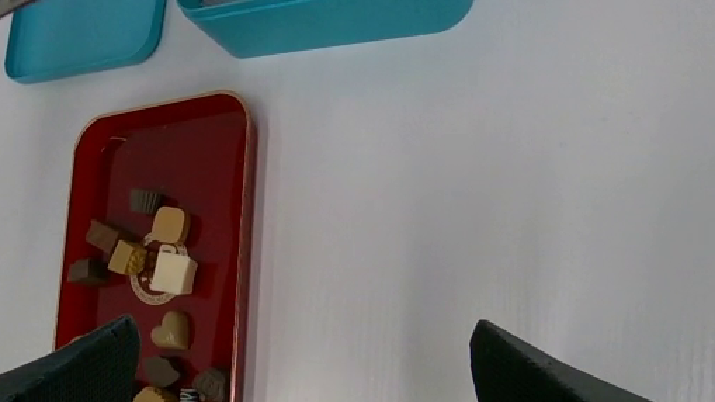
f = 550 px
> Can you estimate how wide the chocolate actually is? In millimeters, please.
about 29 mm
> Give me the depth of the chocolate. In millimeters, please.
about 374 mm
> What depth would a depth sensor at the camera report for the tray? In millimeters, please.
about 392 mm
